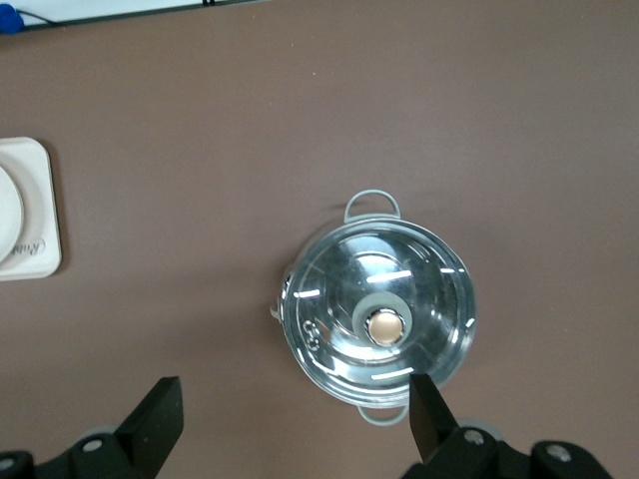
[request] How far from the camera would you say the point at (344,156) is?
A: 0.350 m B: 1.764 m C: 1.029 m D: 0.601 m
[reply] D
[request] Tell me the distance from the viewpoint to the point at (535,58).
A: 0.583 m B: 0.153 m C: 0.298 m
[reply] A
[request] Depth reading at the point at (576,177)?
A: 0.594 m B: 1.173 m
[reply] A
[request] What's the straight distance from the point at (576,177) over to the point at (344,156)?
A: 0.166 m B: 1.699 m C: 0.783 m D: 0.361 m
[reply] D
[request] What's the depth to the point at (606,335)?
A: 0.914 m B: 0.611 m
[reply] B
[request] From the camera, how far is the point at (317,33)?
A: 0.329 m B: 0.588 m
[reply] B
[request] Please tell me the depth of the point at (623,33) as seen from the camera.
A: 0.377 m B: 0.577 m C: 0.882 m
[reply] B
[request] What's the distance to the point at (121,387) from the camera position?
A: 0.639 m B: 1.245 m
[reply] A
